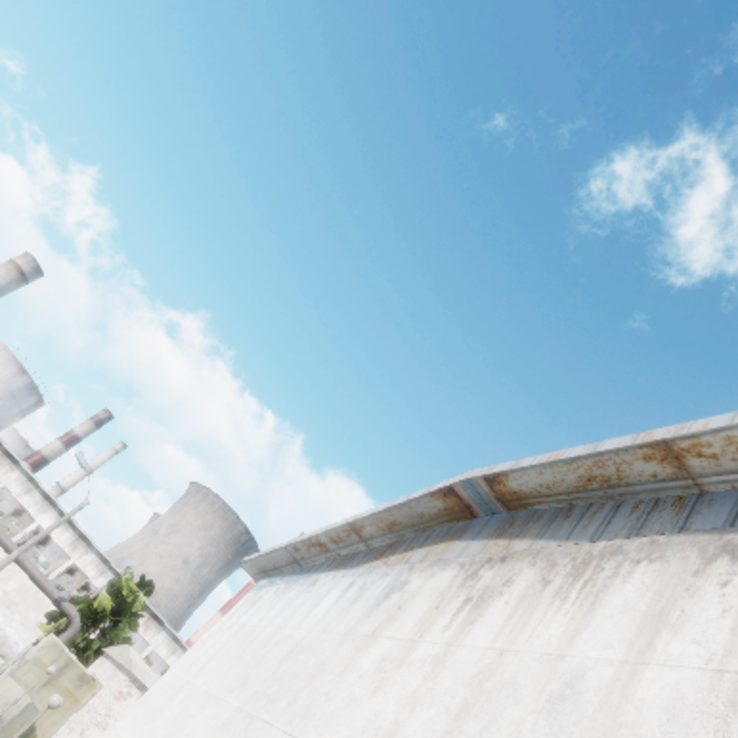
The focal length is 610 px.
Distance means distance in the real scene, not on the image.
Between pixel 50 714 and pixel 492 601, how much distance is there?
23441 millimetres

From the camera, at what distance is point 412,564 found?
8.27m

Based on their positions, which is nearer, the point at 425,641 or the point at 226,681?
the point at 425,641

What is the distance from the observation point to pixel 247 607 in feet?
42.0

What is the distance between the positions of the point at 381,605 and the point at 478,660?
281 cm

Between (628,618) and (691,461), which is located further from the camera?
(691,461)

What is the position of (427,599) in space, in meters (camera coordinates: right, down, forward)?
(0.71, 2.74, 6.96)

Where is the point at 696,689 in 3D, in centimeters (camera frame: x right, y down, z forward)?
(193, 188, 334)

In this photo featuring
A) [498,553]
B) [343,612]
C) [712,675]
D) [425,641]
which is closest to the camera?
[712,675]

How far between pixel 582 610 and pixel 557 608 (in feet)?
0.99

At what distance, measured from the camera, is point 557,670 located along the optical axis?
14.2 ft

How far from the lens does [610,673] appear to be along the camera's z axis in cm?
391

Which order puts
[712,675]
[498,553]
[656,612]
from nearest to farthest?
[712,675]
[656,612]
[498,553]

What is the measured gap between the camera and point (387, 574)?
28.3ft

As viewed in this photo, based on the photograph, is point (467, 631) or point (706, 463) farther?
point (467, 631)

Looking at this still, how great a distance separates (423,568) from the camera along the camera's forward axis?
7860 millimetres

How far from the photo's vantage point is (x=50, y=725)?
72.7 ft

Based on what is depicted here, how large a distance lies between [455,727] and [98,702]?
71.2 ft

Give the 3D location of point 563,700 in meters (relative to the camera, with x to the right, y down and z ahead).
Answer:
(1.36, 2.31, 4.01)

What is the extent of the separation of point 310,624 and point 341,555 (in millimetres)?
2164

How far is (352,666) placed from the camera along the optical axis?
677 centimetres

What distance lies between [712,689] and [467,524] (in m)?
4.92

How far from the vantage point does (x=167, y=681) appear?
11999 millimetres
